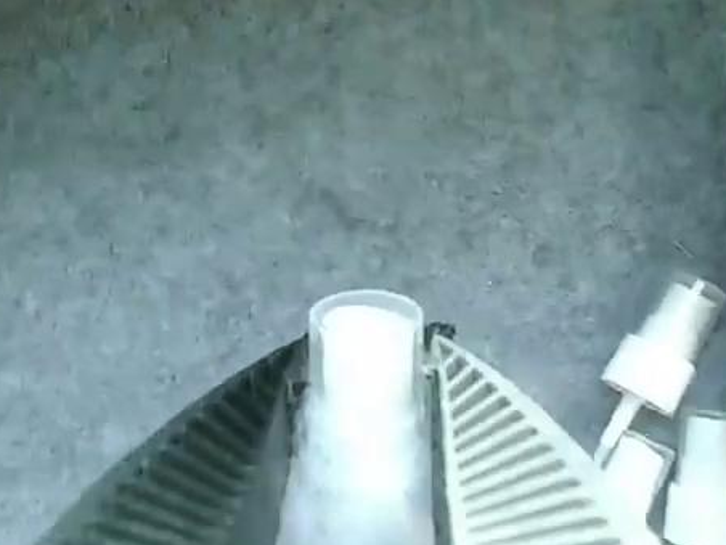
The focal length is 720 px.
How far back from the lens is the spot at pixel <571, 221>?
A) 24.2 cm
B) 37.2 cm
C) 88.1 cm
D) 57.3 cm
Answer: A
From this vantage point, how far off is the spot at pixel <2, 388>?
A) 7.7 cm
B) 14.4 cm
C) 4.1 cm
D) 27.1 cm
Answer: D
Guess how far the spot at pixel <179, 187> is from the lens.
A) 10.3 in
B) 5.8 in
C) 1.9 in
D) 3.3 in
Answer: A
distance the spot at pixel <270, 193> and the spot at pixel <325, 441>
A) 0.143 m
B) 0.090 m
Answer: A
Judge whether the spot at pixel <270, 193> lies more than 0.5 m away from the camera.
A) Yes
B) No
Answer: B
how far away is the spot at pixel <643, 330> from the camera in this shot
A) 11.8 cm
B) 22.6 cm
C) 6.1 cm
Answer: B
